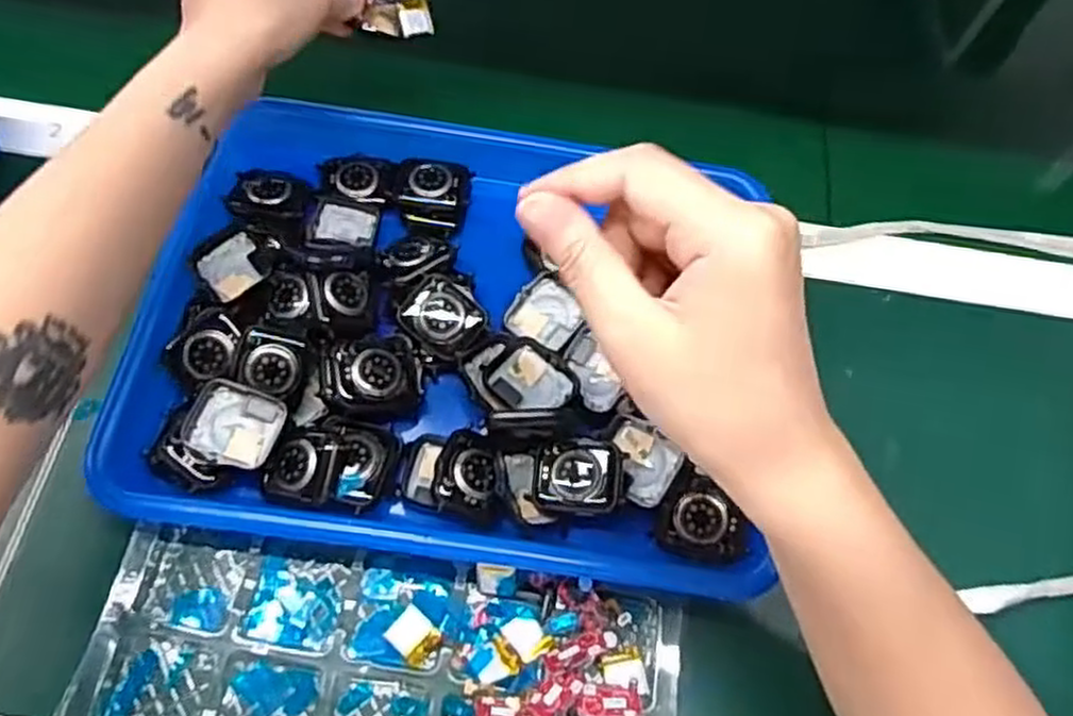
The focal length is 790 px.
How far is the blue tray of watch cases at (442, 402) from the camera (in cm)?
42.7
